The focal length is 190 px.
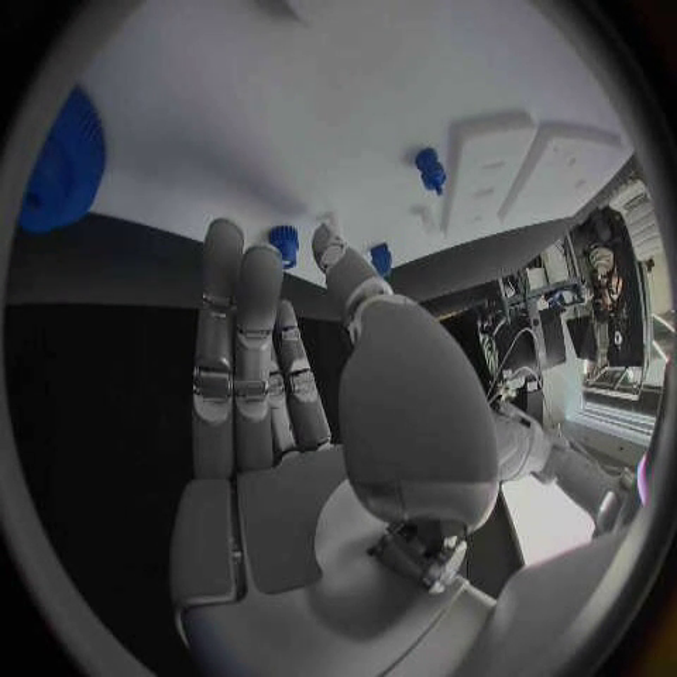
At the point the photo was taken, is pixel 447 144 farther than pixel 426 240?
No

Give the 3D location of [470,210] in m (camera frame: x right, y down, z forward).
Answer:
(0.118, -0.087, 0.124)

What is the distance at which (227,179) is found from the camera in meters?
0.07

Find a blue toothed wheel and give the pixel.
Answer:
(64, 158)

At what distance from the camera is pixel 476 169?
0.264ft

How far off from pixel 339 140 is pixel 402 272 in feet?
0.81

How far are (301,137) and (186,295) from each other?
0.20 metres

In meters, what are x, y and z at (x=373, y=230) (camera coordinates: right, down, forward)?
(0.035, -0.074, 0.152)

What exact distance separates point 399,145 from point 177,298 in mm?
249

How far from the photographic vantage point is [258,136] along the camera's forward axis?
0.06 metres

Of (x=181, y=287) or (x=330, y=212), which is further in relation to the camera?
(x=181, y=287)

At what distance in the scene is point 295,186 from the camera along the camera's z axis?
0.09 m

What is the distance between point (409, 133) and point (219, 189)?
0.324ft

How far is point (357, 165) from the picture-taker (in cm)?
8.6

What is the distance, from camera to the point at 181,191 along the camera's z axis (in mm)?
66

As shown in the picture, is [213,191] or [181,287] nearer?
[213,191]

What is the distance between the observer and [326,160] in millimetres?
80

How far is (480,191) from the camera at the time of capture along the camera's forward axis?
0.10 meters
